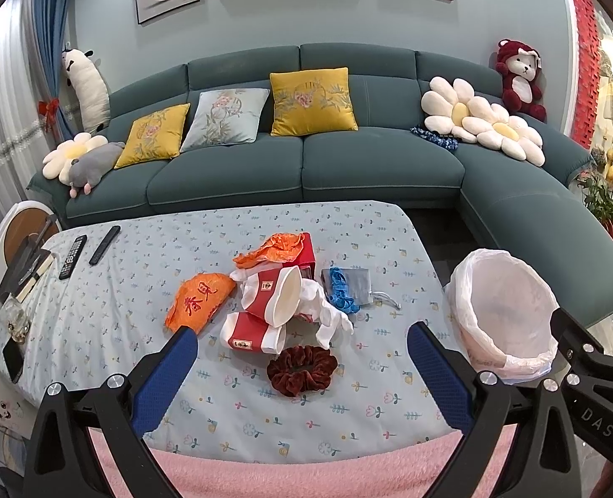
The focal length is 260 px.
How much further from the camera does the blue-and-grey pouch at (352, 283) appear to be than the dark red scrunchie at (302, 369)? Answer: 9.9 centimeters
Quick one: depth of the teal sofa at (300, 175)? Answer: 97.2 centimeters
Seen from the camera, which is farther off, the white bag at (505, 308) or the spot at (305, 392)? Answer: the white bag at (505, 308)
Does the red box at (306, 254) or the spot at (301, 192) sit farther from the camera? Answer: the spot at (301, 192)
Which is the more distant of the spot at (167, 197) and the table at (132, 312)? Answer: the spot at (167, 197)
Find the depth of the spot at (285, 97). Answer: 117.0 centimeters
